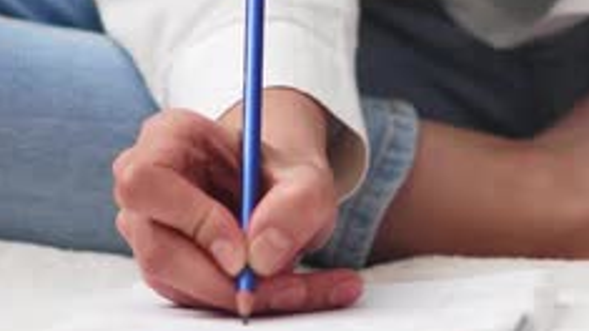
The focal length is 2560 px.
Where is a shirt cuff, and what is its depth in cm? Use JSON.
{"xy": [281, 68], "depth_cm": 128.0}
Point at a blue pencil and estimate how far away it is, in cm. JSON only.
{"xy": [249, 111], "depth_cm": 115.4}
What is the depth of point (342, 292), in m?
1.19
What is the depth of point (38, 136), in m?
1.40
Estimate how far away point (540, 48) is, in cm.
157.0
